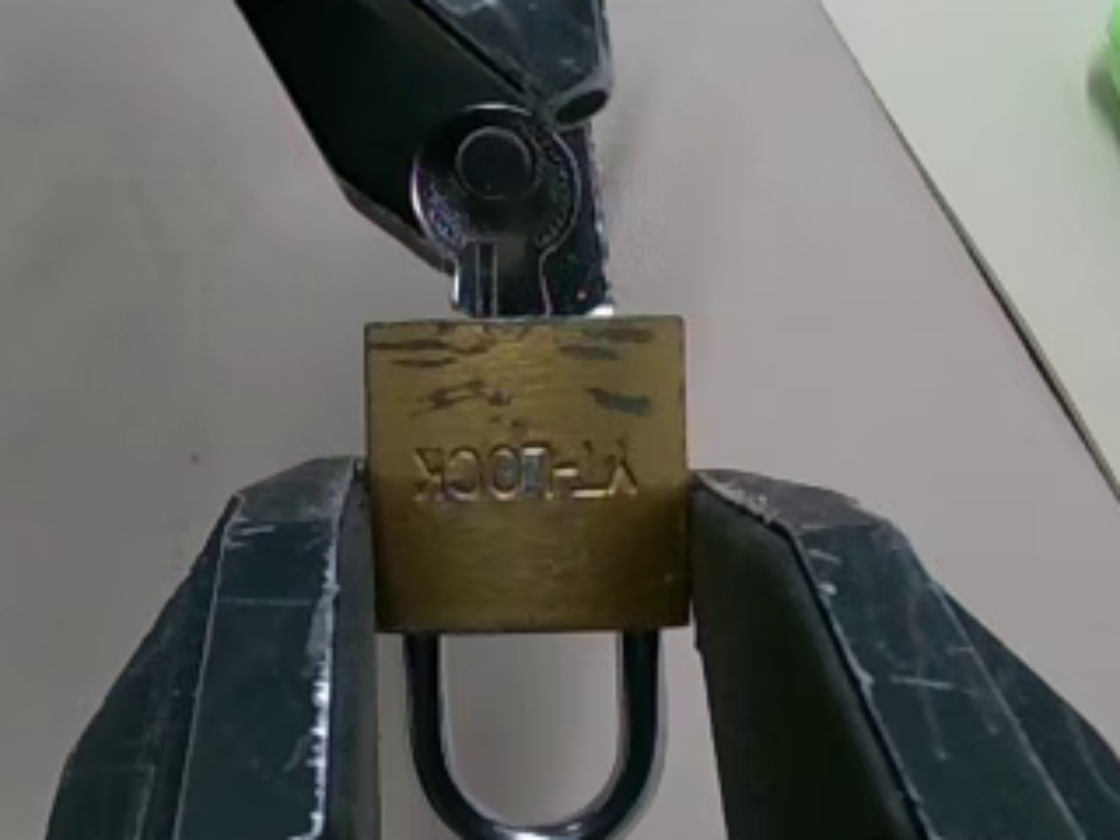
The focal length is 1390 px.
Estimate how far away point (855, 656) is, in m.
0.072
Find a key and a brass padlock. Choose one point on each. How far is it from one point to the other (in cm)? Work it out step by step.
Key: at (498, 187), depth ≈ 11.5 cm
Brass padlock: at (526, 523), depth ≈ 10.8 cm
Difference in the image plane ≈ 2.8 cm
Depth difference = 11.5 - 10.8 = 0.7 cm
Total distance = sqrt(difference in the image plane^2 + depth difference^2) = sqrt(2.8^2 + 0.7^2) = 2.9 cm
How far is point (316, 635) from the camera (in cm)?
7.4
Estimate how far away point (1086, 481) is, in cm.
24.9
